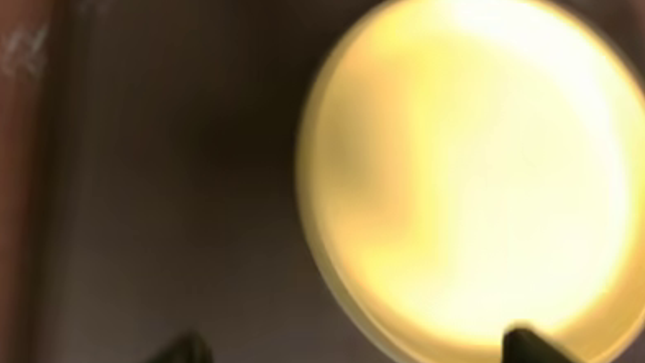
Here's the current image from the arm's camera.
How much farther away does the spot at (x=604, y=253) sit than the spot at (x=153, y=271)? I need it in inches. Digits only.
1.7
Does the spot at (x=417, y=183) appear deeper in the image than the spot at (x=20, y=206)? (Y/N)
Y.
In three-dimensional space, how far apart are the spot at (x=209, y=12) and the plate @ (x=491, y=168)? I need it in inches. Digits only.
5.9
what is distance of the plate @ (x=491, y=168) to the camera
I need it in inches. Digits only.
10.0
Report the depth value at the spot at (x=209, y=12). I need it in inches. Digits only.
9.4
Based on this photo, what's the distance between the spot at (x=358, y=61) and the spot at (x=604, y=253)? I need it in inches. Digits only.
6.0
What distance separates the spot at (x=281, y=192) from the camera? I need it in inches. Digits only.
9.0
